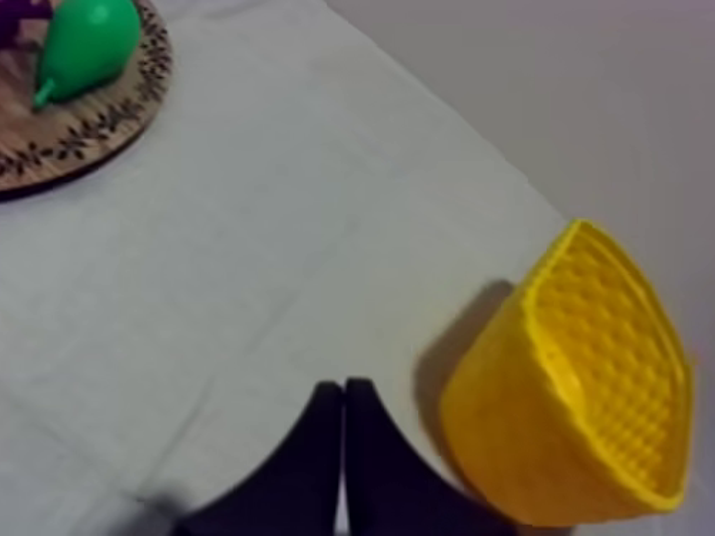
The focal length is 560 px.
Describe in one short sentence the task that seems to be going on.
A gripper seems to be moving over a table to handle toy produce or a yellow basket.
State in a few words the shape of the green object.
Rounded, tapering to a stem
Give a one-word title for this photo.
Tabletop
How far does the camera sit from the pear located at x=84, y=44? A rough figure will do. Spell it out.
two hundred eighty-five millimetres
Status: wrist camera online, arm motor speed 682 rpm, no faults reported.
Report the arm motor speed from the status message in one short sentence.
The arm motor speed is 682 rpm.
